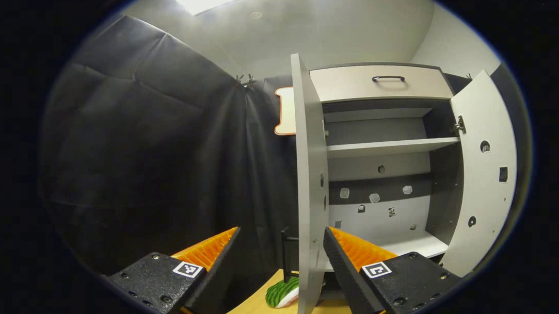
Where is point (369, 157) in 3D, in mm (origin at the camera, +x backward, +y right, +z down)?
(-624, 381, 0)

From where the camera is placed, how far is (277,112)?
85.8 centimetres

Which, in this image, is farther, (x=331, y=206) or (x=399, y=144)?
(x=331, y=206)

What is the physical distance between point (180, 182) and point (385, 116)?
0.85 meters

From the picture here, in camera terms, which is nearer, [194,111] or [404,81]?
[404,81]

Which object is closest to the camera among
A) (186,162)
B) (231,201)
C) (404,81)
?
(404,81)

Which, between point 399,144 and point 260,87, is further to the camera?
point 260,87

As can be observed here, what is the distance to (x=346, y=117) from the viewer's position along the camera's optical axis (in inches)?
23.83

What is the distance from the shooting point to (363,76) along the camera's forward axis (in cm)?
41.9

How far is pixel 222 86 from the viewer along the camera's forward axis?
754 mm

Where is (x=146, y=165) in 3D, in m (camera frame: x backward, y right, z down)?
(-0.383, -0.405, 0.029)

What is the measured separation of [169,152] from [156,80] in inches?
11.73

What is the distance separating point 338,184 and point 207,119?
0.65 m

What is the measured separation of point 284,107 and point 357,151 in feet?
1.61

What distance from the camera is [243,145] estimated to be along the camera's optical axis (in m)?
0.90

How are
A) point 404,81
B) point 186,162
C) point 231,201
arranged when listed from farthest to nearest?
point 231,201
point 186,162
point 404,81

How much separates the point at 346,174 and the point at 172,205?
2.247 ft

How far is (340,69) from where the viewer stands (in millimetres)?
449

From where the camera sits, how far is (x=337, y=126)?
2.207ft

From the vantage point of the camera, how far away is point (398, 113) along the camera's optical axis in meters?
0.52

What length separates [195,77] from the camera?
1.881ft

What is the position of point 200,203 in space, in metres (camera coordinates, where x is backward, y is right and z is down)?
(-0.567, -0.309, 0.205)

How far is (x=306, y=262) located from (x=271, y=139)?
2.392 feet
